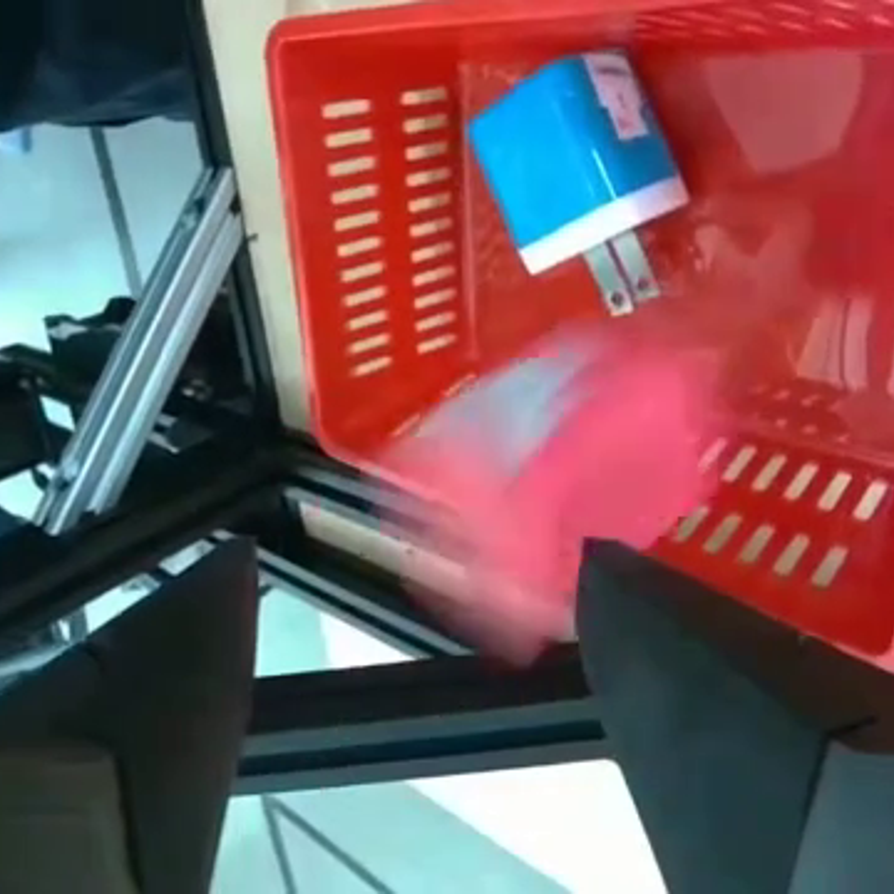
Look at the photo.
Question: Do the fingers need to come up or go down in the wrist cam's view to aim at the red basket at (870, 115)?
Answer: up

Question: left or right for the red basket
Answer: right

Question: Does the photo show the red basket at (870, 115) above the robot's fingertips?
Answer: yes

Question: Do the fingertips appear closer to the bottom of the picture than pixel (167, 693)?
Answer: no

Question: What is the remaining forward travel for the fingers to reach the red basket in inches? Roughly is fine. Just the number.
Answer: 3

